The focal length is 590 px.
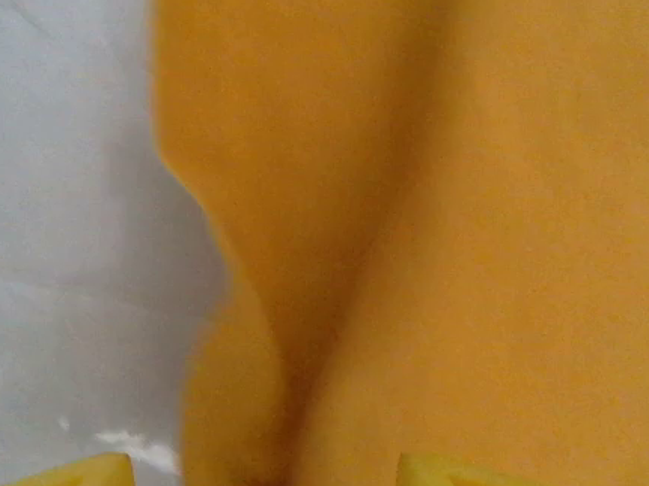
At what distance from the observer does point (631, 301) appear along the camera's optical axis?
0.493 feet

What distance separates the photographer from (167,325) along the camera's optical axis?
0.124 meters

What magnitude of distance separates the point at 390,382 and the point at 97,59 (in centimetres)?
9.4

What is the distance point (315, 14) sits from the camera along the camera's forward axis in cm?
12.4

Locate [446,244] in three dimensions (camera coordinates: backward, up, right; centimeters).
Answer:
(-13.7, 0.0, 2.7)

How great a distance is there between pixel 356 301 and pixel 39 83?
81 millimetres

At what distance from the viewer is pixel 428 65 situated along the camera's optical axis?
132 mm

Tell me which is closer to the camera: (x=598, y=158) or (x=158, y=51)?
(x=158, y=51)

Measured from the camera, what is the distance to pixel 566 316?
0.147m

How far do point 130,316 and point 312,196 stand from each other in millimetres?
47

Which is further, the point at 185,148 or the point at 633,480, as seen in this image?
the point at 633,480

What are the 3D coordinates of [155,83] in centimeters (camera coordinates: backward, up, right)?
(-11.8, 3.2, -3.4)

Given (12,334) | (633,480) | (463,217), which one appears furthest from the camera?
(633,480)

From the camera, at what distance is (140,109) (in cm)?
11.8

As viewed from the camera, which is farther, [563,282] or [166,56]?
[563,282]

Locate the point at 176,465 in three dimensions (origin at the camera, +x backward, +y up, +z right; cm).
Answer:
(-12.8, -5.0, -3.3)

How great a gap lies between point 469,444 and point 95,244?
9.9 cm

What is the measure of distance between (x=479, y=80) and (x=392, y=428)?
80 mm

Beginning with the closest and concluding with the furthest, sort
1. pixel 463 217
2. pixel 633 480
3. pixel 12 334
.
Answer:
pixel 12 334 → pixel 463 217 → pixel 633 480

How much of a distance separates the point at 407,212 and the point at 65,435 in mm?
89

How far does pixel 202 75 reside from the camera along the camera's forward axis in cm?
12.0

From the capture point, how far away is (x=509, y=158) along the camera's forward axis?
13.8cm

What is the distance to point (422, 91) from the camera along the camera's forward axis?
0.132 meters
